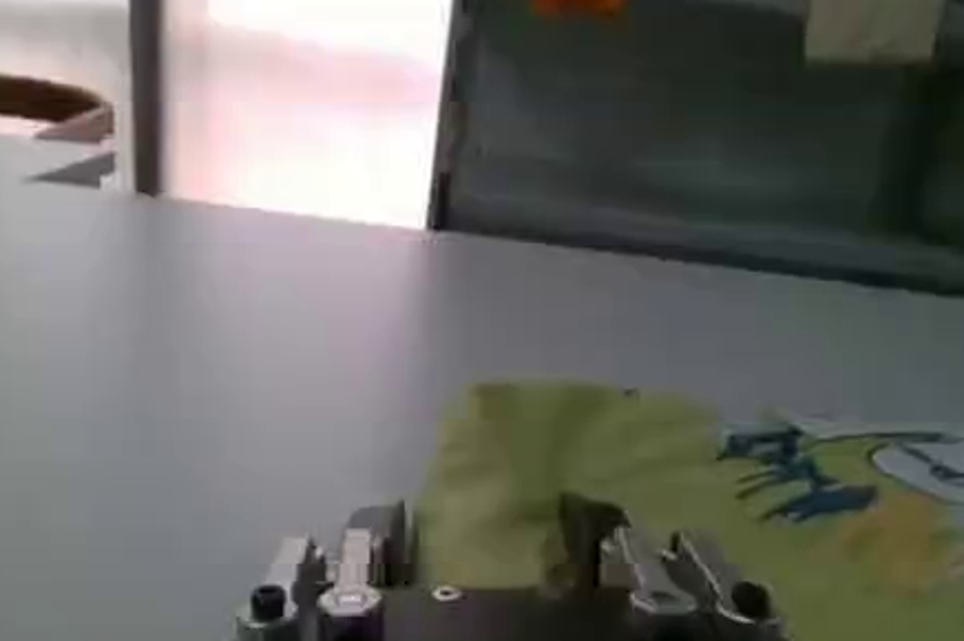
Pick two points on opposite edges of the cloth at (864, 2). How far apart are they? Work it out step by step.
Actual size: about 19.5 cm
Opposite edges: (810, 1), (943, 5)
Size in the image = sqrt((943 - 810)^2 + (5 - 1)^2) = 133 px
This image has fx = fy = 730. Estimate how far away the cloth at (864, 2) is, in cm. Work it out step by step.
Depth = focal length * actual size / size in the image = 730 * 19.5 / 133 = 107.0 cm
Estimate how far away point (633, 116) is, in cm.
145.7
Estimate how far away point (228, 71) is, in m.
1.663
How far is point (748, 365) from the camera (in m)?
0.421
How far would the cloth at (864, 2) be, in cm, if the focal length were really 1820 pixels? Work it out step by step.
Depth = focal length * actual size / size in the image = 1820 * 19.5 / 133 = 266.8 cm
